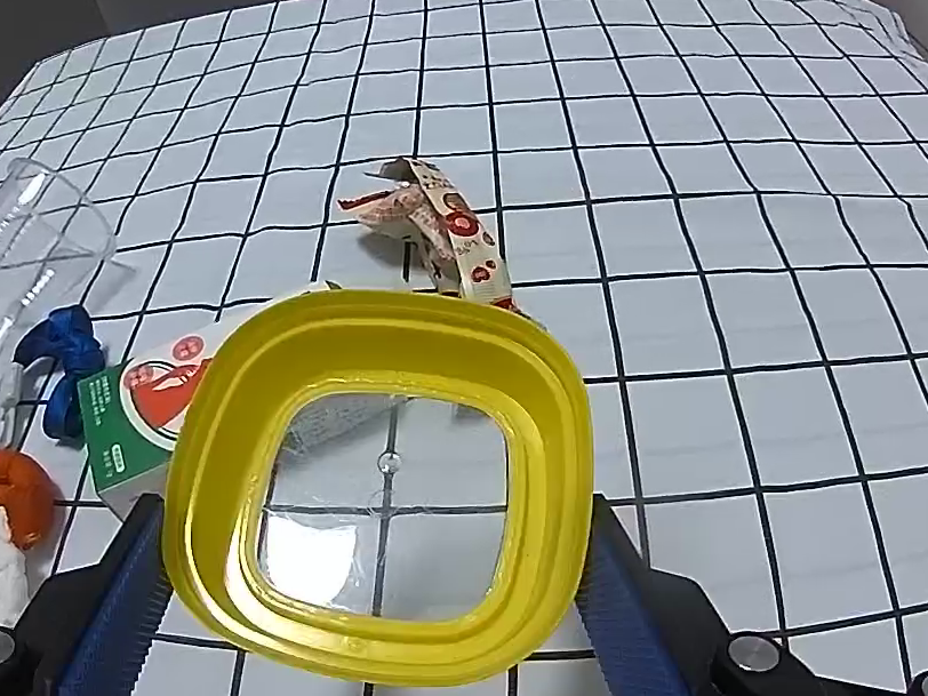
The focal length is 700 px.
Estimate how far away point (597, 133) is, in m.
0.32
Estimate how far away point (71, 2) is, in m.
1.10
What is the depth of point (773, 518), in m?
0.18
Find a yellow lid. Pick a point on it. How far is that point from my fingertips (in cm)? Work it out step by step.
Where the fingertips would meet: pixel (376, 540), depth ≈ 12.9 cm
Yellow lid: pixel (306, 348), depth ≈ 13.5 cm
Ahead = object depth - fingertip depth = 13.5 - 12.9 = 0.6 cm
Right of the fingertips ≈ -1.3 cm
Down from the fingertips ≈ -3.6 cm
Distance = √(ahead² + right² + down²) = √(0.6² + (-1.3)² + (-3.6)²) = 3.9 cm
